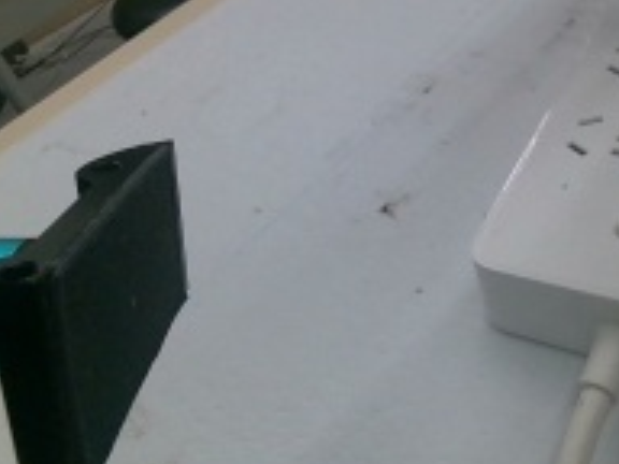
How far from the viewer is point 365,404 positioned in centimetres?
21.3

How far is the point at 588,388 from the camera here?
0.565 ft

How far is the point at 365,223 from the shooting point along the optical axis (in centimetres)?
26.7

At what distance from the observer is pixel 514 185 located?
0.688 ft

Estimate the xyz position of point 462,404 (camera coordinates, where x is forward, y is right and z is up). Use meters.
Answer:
(0.201, 0.044, -0.049)

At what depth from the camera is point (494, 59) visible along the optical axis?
31.3 centimetres

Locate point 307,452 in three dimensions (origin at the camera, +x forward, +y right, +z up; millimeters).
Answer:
(209, 0, -64)

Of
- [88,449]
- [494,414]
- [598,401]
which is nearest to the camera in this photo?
[88,449]

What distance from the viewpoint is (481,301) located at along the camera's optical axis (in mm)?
223

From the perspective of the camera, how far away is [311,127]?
325mm

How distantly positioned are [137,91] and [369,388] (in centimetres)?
26.3

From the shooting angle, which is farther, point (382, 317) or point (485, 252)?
point (382, 317)

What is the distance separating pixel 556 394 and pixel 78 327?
0.15m

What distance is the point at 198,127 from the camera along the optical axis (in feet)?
1.18

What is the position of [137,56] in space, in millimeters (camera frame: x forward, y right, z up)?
(454, -110, 114)

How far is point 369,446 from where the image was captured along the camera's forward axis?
0.20 metres

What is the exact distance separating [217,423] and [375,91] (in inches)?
6.74

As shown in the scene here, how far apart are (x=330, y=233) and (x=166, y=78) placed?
19.2cm

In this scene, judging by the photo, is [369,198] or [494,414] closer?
[494,414]

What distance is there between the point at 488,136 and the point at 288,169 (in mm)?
88

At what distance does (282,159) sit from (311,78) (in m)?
0.06

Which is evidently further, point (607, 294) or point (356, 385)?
point (356, 385)

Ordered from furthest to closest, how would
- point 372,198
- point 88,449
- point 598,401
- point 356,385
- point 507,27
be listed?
point 507,27 → point 372,198 → point 356,385 → point 598,401 → point 88,449
